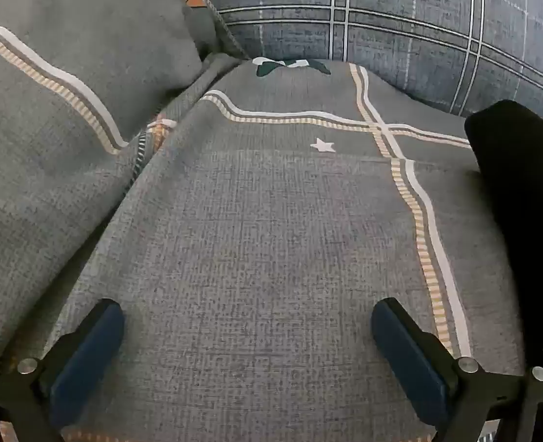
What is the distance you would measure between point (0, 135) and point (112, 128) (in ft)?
0.252

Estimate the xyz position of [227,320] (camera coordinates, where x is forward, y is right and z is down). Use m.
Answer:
(0.113, -0.017, 0.039)

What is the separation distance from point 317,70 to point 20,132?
0.283 meters

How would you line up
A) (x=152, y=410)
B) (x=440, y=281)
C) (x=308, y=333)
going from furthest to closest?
(x=440, y=281) > (x=308, y=333) > (x=152, y=410)

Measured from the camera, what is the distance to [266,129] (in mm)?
203

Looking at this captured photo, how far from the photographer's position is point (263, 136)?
19.5 centimetres

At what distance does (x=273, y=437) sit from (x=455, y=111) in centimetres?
38.5

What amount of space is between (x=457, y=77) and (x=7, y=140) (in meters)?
0.416

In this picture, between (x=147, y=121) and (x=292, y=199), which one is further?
(x=147, y=121)

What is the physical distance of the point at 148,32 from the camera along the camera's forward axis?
20.0 centimetres

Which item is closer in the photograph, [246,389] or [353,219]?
[246,389]

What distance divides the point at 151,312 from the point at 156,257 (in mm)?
28

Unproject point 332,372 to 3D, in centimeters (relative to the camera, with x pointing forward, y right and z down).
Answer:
(10.1, 2.3, 5.6)

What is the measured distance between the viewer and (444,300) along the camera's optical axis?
125 mm

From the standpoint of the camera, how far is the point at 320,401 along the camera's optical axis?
9.3 cm

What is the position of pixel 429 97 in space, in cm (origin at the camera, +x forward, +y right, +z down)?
(30.5, 19.3, -14.6)

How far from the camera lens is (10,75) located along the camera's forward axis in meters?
0.106

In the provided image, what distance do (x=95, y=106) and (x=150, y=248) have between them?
10.3cm

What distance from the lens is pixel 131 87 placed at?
7.32 inches

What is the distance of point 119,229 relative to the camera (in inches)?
5.01

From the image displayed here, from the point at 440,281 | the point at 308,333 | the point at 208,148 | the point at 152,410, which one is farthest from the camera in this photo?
the point at 208,148

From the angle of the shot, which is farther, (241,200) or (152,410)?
(241,200)

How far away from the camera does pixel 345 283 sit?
128mm
